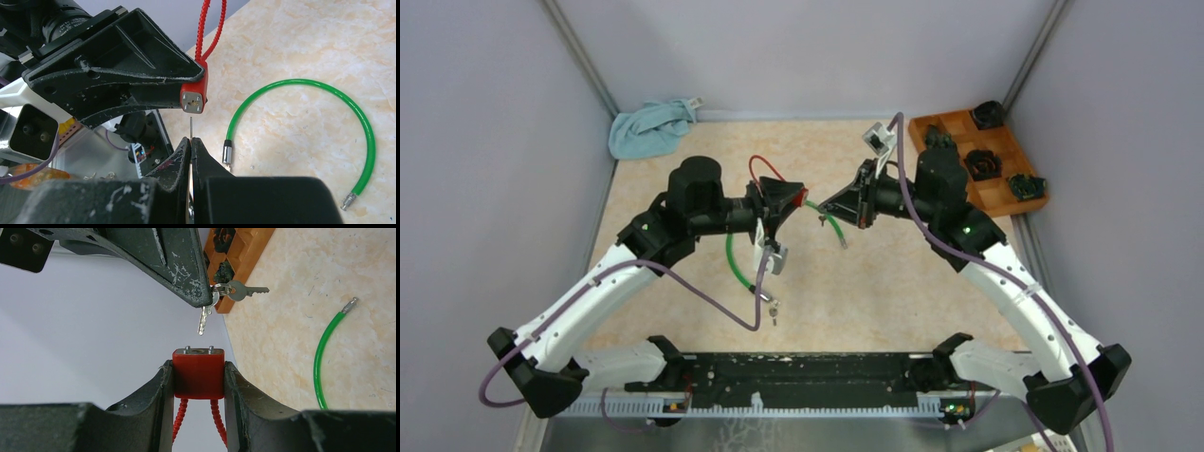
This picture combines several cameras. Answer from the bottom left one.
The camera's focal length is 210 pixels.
Is it the surface at column 82, row 387 or the red padlock at column 198, row 374 that's farther from the camera?
Answer:
The surface at column 82, row 387.
How far into the scene is the surface at column 280, row 364, counting from the camera? Roughly is fine.
Answer:
~55 centimetres.
Distance of the surface at column 152, row 244 from camera < 21 centimetres? (yes/no)
Answer:
Yes.
